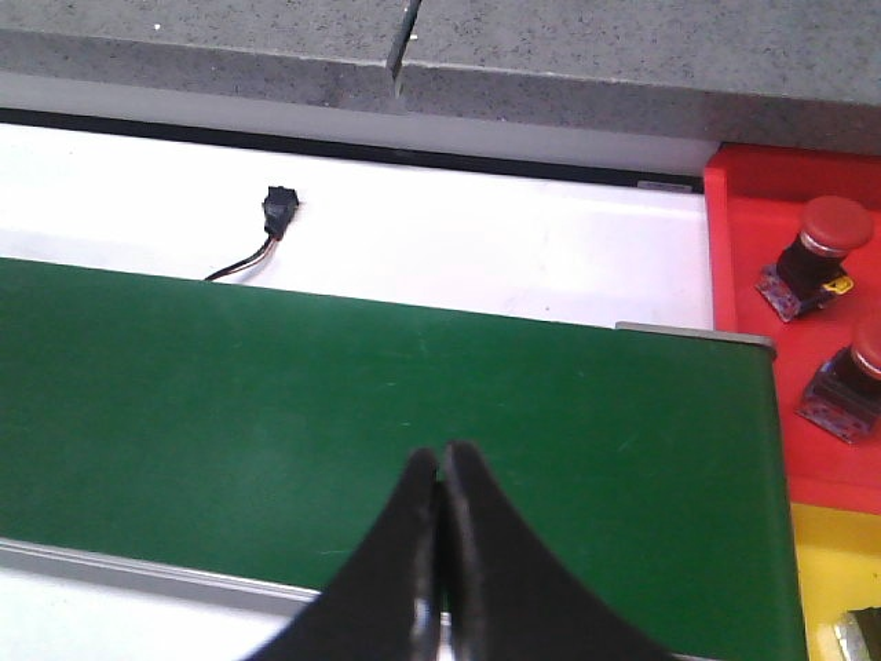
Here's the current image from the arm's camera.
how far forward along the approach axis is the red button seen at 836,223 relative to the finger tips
27.2 cm
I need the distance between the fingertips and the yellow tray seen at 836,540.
31.5 cm
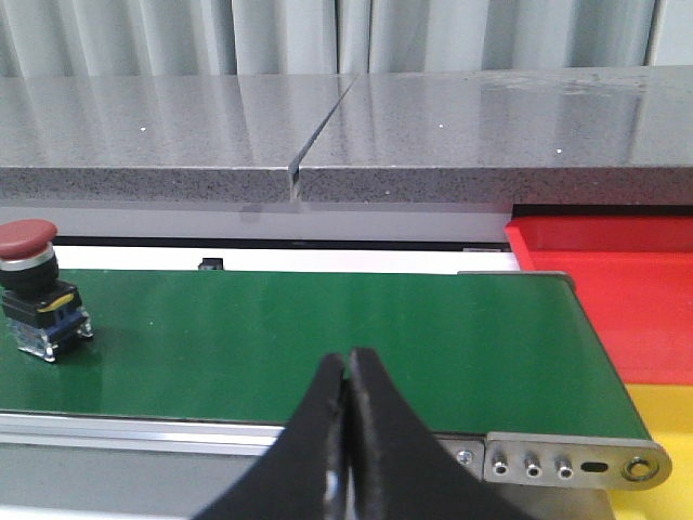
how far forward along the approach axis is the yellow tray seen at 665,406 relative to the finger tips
17.8 cm
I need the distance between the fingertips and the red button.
24.5 cm
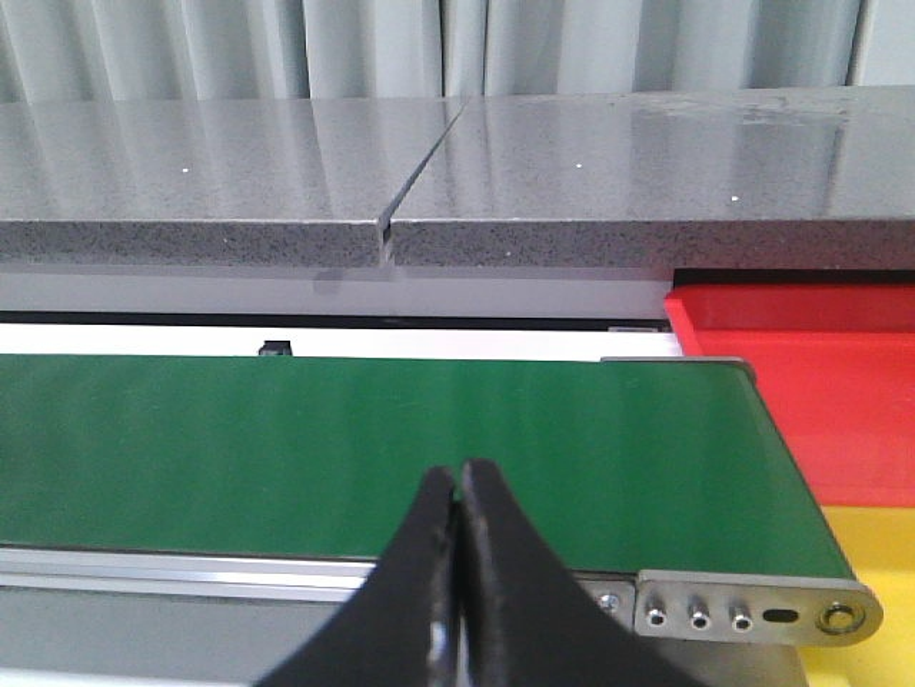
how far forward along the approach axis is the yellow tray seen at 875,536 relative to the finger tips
18.0 cm
